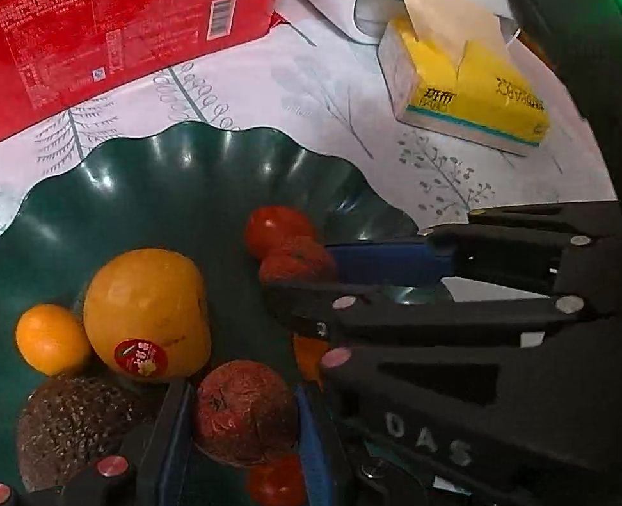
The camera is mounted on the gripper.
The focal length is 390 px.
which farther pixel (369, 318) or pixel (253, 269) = Pixel (253, 269).
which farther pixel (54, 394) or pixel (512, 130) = Pixel (512, 130).
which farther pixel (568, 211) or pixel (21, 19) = Pixel (21, 19).
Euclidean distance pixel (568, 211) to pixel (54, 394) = 19.3 cm.
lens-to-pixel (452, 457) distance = 5.6 cm.
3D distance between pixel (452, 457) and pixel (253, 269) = 15.1 cm.
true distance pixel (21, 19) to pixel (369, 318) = 22.9 cm.
